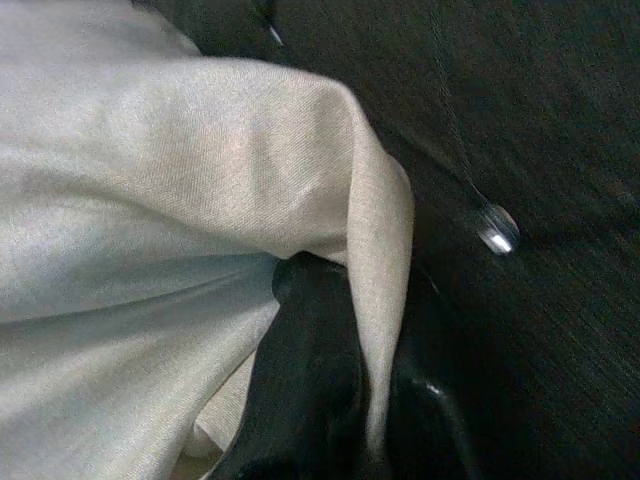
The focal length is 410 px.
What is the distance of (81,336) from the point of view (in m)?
0.088

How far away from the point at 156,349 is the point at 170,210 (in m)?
0.035

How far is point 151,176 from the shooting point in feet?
0.235

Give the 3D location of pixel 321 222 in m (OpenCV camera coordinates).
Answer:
(0.000, -0.002, 0.071)

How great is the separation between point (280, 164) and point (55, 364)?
6.6cm

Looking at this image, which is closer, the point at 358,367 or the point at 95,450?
the point at 358,367

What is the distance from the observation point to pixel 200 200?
7.1 centimetres

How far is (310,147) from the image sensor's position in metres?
0.071

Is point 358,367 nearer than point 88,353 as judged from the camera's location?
Yes

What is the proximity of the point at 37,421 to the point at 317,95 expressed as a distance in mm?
89

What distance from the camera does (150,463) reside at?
0.265 ft

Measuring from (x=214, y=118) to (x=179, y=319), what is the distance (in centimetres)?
4.4

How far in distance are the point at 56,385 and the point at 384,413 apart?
72 millimetres

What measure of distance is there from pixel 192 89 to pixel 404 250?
0.168 ft

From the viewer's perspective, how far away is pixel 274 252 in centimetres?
7.4

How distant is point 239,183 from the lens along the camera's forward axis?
7.1cm

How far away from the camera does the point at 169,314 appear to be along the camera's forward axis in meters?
0.090

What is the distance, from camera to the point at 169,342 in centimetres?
9.0

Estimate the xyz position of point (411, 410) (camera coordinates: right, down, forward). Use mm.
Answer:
(12, 24, 56)

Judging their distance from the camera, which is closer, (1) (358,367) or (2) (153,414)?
(1) (358,367)

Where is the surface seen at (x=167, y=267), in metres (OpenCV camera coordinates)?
(-0.031, 0.007, 0.083)
